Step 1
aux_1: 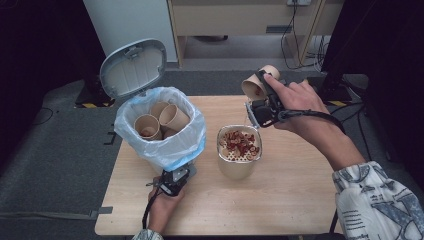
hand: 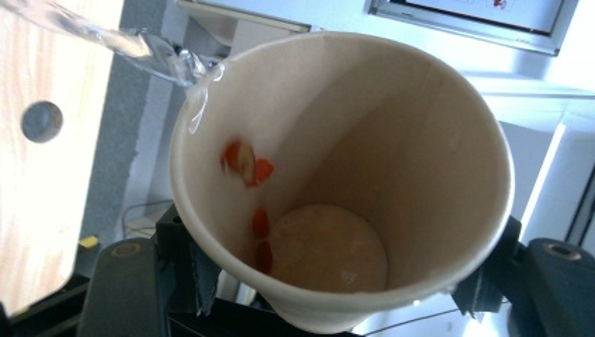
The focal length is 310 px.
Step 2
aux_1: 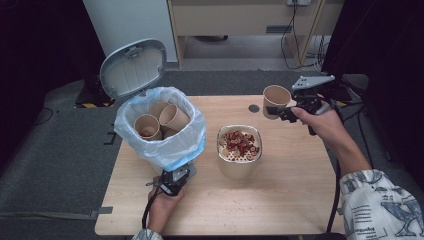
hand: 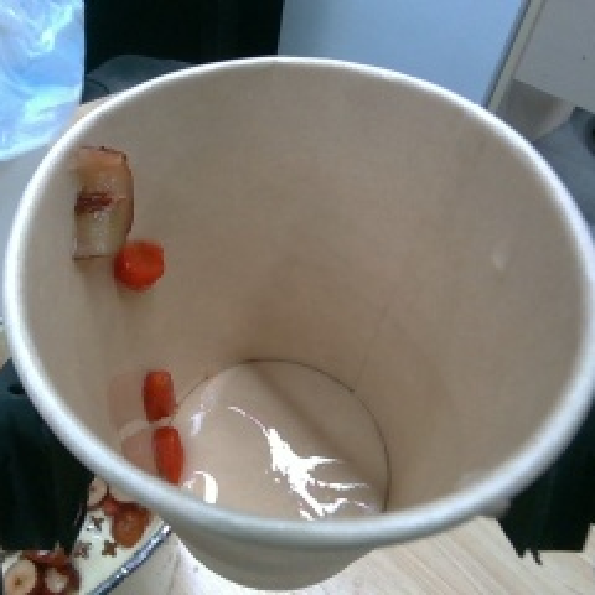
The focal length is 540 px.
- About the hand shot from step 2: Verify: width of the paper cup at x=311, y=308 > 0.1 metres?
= no
